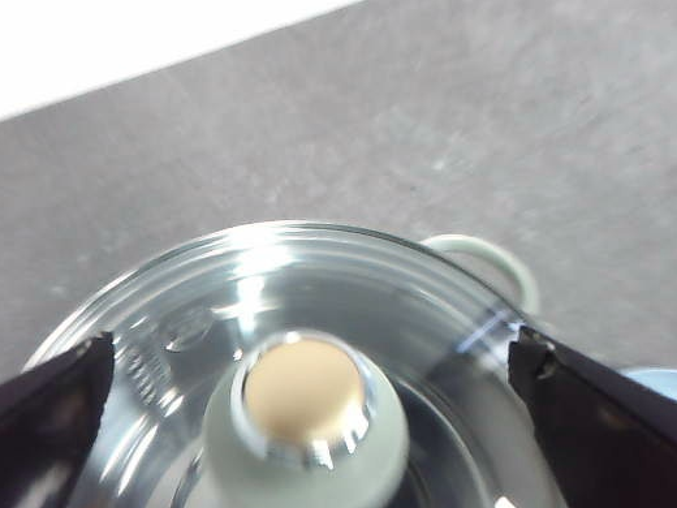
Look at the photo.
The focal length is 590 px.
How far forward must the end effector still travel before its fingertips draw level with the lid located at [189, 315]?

~138 millimetres

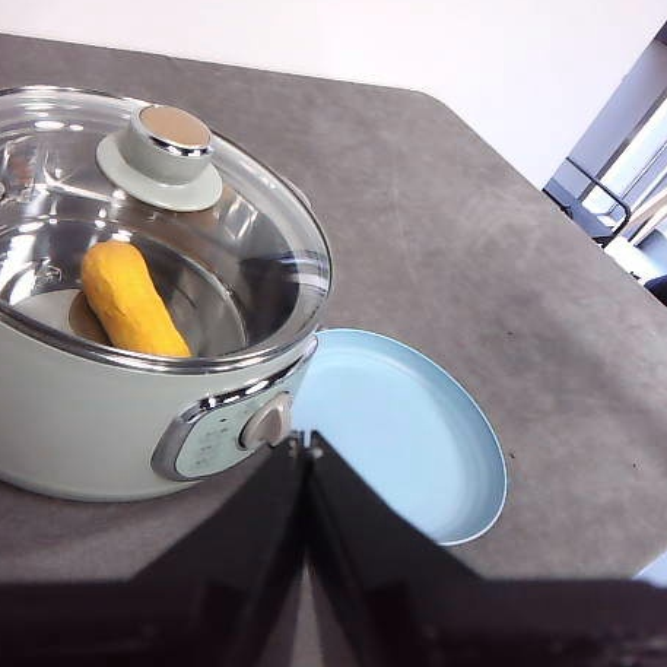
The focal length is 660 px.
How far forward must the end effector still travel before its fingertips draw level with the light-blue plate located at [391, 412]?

~370 millimetres

